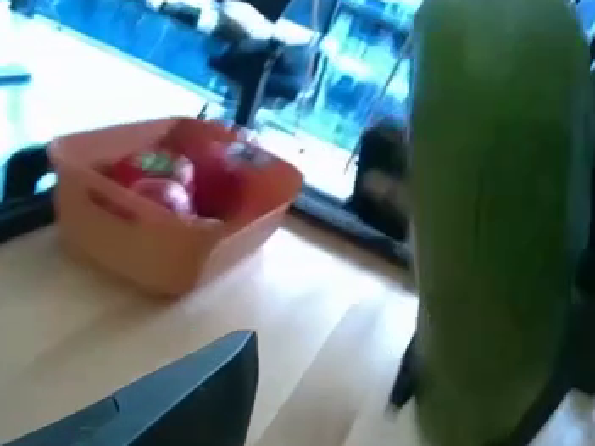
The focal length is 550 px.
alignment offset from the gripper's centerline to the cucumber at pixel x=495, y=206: right 16 millimetres; up 28 millimetres
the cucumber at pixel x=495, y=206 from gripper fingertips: 35 millimetres
